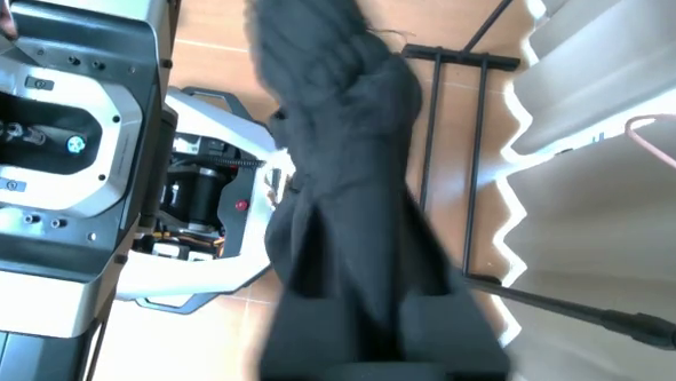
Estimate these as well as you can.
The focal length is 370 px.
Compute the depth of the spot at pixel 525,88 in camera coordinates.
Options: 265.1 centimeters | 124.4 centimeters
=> 124.4 centimeters
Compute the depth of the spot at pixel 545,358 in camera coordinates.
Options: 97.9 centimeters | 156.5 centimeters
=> 97.9 centimeters
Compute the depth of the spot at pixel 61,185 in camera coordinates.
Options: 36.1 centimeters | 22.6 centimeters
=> 36.1 centimeters
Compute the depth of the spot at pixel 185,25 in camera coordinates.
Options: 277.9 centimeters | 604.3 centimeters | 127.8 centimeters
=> 127.8 centimeters
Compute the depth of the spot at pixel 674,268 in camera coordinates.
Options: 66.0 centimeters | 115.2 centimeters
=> 66.0 centimeters
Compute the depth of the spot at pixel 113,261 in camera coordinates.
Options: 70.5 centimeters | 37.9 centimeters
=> 37.9 centimeters
